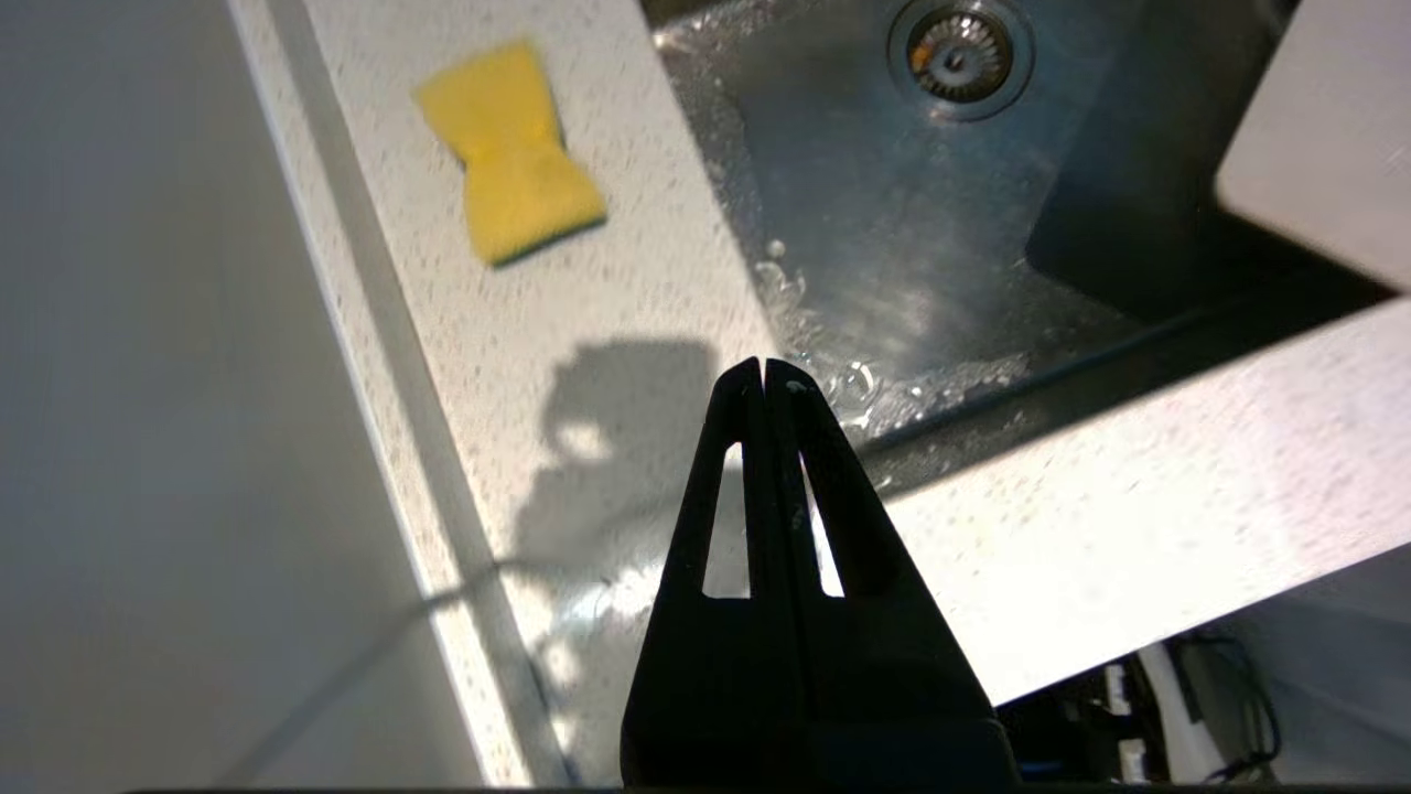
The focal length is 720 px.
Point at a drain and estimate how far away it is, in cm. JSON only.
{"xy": [962, 42], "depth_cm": 52.9}
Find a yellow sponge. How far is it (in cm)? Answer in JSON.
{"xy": [487, 100], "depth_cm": 32.2}
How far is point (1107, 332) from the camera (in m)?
0.51
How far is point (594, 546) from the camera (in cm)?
31.6
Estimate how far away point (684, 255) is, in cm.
32.8
